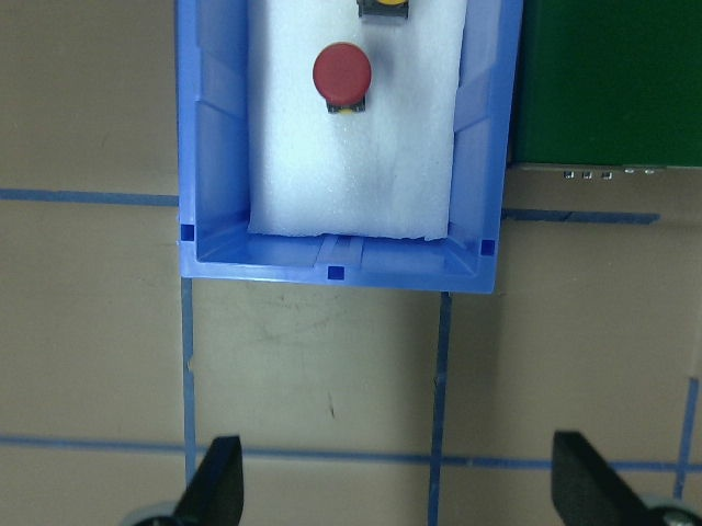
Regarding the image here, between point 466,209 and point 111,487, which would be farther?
point 111,487

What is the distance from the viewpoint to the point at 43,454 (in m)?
0.501

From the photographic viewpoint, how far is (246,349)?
47.9 cm

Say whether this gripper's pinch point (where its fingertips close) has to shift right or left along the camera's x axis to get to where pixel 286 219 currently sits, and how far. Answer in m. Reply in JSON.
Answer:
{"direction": "left", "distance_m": 0.068}

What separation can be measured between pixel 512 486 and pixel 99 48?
21.80 inches

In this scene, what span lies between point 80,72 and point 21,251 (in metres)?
0.171

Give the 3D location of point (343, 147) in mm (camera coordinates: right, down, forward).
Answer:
(-8, -95, 412)

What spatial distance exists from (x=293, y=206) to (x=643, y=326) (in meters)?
0.339

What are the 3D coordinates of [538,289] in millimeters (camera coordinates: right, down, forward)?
(168, 23, 466)

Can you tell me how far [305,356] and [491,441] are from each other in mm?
198

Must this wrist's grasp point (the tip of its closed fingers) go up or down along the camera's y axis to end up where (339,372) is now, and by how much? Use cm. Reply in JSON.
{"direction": "down", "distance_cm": 4.4}

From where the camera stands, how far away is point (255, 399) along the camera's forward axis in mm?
488

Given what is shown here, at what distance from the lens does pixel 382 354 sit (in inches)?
18.83

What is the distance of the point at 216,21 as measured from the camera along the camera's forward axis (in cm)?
33.5

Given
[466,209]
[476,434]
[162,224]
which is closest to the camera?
[466,209]

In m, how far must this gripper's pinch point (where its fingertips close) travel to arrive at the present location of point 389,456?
0.360

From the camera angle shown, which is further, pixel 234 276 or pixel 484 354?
pixel 484 354

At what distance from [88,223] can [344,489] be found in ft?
1.151

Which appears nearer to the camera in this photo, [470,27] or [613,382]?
[470,27]

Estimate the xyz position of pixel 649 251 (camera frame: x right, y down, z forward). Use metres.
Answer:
(0.267, -0.012, 0.459)

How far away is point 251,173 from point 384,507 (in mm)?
348

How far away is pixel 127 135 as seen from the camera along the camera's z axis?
0.447m

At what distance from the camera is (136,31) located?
17.02 inches

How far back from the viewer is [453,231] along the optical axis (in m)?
0.407

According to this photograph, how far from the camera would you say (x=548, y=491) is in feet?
1.639

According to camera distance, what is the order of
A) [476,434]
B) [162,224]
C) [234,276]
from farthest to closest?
[476,434]
[162,224]
[234,276]

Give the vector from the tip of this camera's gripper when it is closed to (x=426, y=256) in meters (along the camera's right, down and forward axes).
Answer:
(0.042, -0.064, 0.221)
